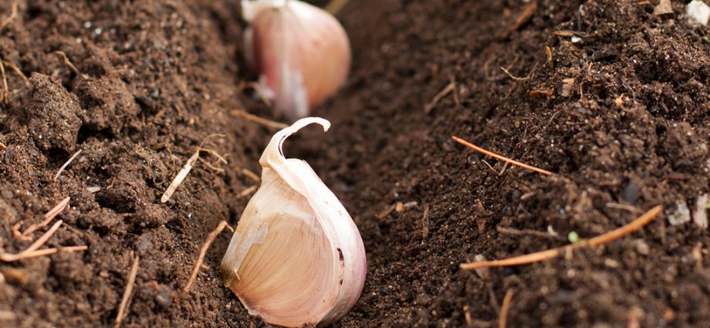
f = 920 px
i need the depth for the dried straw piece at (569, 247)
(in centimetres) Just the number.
15.3
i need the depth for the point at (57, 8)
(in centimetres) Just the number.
21.5
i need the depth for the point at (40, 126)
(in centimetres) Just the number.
17.8
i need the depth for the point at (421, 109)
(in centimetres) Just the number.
22.7
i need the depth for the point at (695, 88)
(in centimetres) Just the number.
17.5
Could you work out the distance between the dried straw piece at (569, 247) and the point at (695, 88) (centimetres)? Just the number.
4.6
